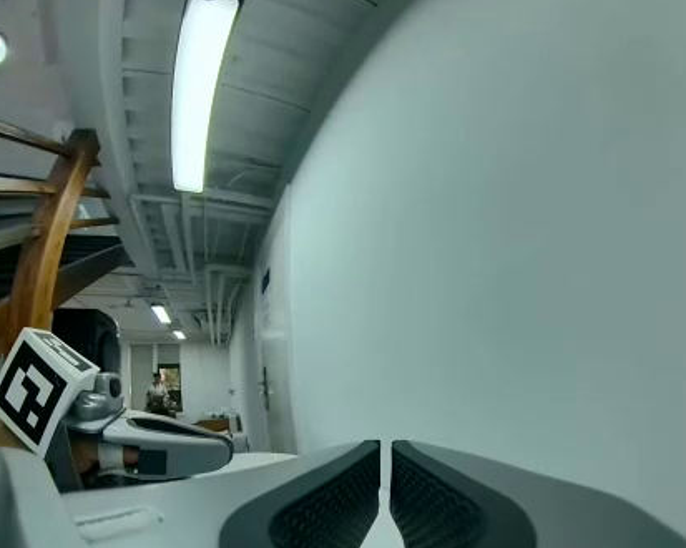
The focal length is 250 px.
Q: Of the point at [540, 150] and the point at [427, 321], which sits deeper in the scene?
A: The point at [427, 321].
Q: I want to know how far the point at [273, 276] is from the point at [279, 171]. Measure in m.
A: 0.8m.
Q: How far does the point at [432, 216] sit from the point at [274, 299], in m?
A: 1.3m.
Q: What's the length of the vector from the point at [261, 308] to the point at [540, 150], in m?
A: 2.0m.
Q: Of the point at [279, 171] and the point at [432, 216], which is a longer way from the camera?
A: The point at [279, 171].
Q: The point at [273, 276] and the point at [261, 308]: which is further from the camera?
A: The point at [261, 308].
